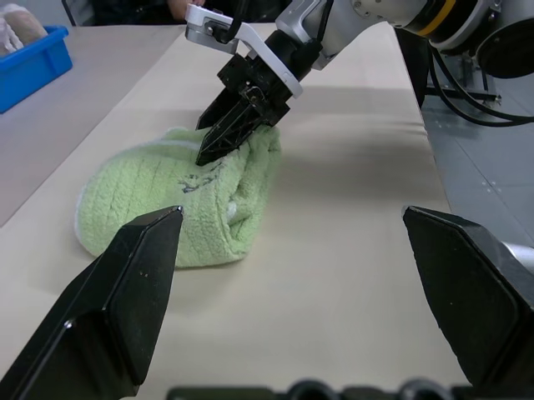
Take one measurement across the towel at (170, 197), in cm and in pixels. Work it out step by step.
Actual size ≈ 14.7 cm
Opposite edges: (79, 199), (267, 196)
Size in pixels = √((267 − 79)² + (199 − 196)²) = 188 px
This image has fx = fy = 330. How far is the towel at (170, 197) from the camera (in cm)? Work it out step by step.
Distance = focal length × actual size ÷ size in pixels = 330 × 14.7 ÷ 188 = 25.8 cm
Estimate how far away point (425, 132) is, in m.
0.355
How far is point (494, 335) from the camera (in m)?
0.064
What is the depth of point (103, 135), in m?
0.389
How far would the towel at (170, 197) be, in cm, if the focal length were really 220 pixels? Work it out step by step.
Distance = focal length × actual size ÷ size in pixels = 220 × 14.7 ÷ 188 = 17.2 cm
